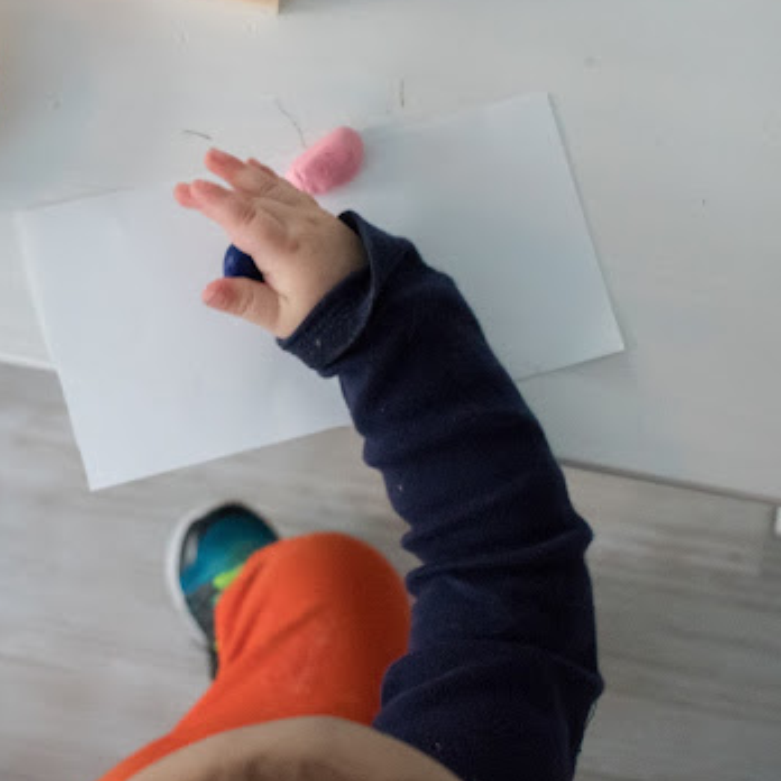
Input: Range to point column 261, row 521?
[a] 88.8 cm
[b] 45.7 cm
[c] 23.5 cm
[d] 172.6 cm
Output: [a]
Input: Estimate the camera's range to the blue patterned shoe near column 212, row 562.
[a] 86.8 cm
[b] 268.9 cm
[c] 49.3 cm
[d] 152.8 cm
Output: [a]
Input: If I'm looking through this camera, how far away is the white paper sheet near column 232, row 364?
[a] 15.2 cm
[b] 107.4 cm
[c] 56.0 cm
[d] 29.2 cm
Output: [c]
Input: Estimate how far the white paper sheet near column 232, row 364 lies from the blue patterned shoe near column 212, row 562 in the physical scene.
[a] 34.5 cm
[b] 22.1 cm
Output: [a]
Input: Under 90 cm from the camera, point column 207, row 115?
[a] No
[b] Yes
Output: [b]
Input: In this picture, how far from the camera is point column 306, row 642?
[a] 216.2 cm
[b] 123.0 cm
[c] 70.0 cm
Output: [c]
